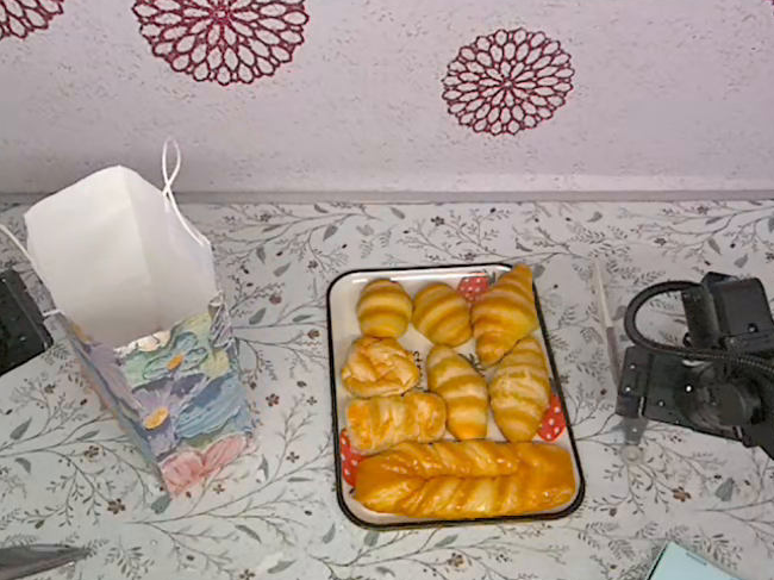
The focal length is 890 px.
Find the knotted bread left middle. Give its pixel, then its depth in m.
(372, 366), 1.013 m
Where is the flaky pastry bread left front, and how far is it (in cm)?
(378, 419), 96.0 cm
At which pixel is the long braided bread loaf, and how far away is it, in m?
(414, 479), 0.926 m
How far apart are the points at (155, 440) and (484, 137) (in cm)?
62.3
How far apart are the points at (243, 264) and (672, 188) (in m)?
0.625
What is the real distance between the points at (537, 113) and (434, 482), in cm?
54.1
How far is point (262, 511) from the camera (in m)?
0.949
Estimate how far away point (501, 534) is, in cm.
93.3
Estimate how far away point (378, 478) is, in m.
0.937
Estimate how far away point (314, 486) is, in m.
0.970
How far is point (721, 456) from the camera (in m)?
0.987
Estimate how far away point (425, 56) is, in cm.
111.8
